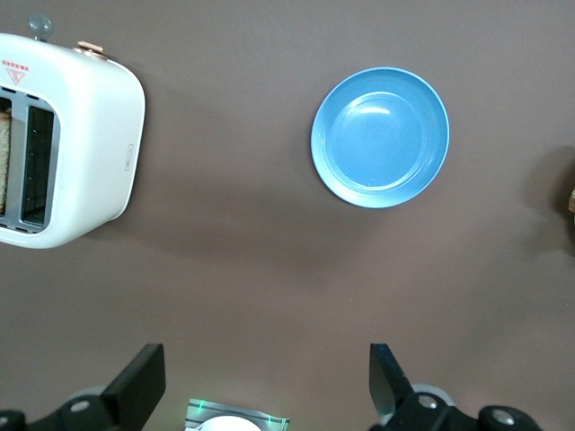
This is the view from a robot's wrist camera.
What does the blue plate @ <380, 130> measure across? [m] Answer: 0.199 m
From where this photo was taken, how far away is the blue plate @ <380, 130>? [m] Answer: 0.513 m
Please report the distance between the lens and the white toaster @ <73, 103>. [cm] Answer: 35.2 cm
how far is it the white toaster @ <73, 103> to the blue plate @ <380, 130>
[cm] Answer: 39.0 cm
